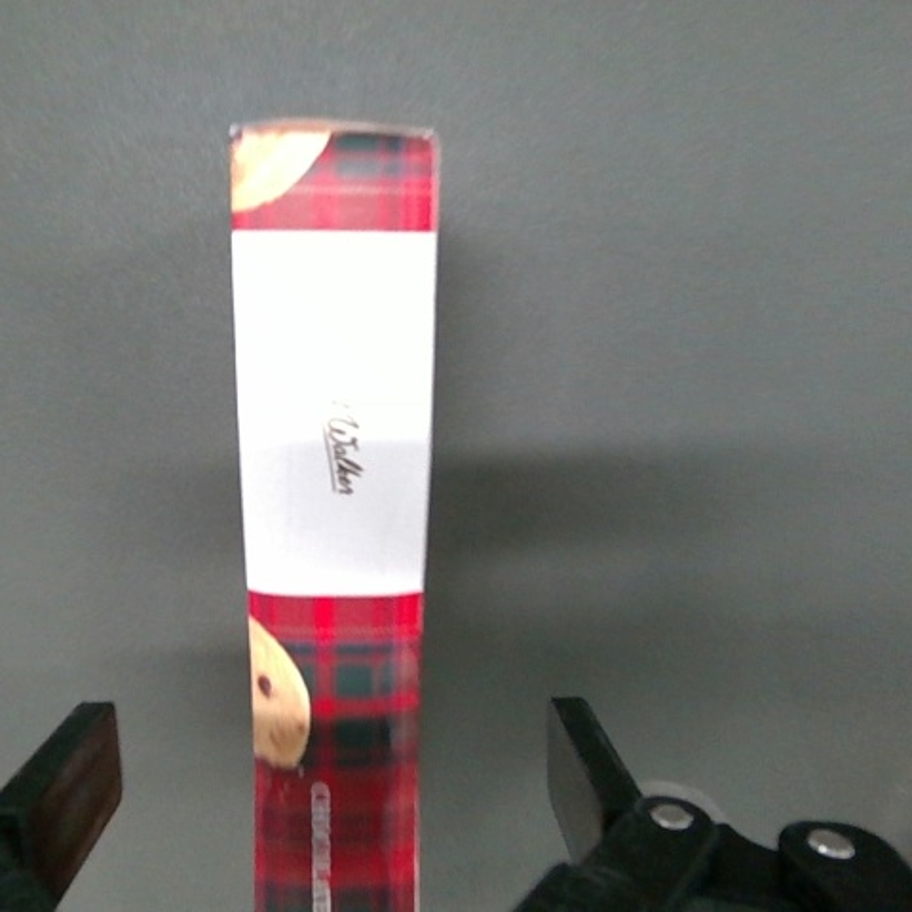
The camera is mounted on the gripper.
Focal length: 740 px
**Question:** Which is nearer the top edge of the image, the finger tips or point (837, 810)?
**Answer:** the finger tips

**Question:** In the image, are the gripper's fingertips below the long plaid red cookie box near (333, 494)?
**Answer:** yes

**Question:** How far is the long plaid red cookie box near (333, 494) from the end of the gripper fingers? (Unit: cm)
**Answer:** approx. 5.2 cm

